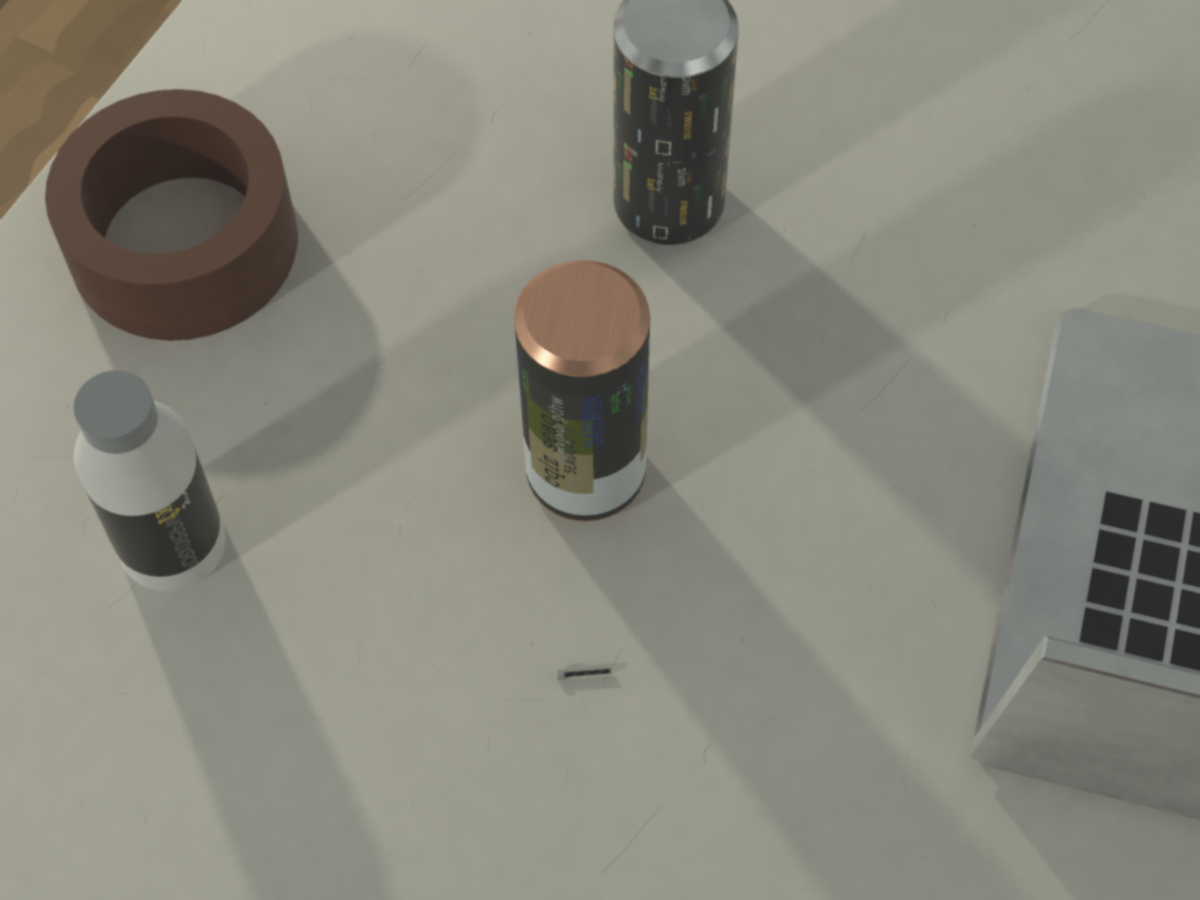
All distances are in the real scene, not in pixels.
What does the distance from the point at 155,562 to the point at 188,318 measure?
128mm

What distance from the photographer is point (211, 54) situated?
3.406 ft

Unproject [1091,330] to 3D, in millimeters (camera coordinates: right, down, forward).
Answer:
(223, -54, 944)

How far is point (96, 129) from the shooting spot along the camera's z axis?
0.957 metres

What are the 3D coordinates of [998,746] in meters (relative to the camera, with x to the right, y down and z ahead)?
(0.156, 0.116, 0.811)

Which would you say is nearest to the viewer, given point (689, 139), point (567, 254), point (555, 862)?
point (555, 862)

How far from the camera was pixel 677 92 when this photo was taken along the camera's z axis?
876mm

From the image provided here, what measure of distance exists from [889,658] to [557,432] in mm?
174

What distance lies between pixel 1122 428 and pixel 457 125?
34.9cm

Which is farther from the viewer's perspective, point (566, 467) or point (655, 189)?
point (655, 189)

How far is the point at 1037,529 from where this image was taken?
2.941ft

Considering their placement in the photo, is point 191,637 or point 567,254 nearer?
point 191,637

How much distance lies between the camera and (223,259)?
36.30 inches

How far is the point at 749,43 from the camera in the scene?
1.039 m

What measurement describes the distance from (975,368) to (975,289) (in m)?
0.043

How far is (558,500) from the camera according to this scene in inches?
35.28

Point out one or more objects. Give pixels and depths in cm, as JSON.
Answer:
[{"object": "bolt", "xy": [581, 673], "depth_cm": 87.5}]

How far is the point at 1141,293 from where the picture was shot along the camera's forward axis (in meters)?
0.968
